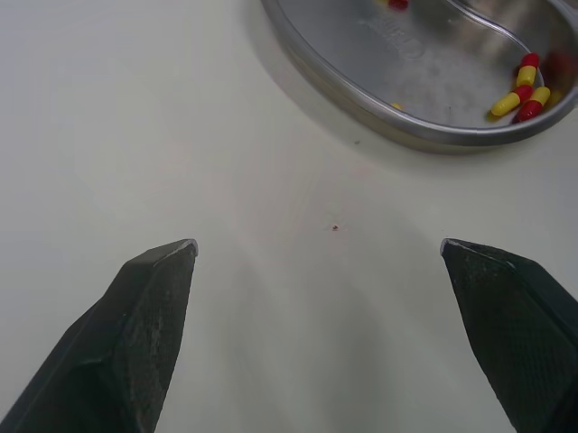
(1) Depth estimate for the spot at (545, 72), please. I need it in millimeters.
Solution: It's 179 millimeters away.
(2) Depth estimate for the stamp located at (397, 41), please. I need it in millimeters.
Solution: It's 195 millimeters away.
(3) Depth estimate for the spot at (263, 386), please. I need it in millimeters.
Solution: It's 128 millimeters away.
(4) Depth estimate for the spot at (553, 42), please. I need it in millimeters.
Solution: It's 176 millimeters away.
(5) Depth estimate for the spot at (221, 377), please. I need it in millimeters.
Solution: It's 128 millimeters away.
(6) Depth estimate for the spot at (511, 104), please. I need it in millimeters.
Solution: It's 172 millimeters away.
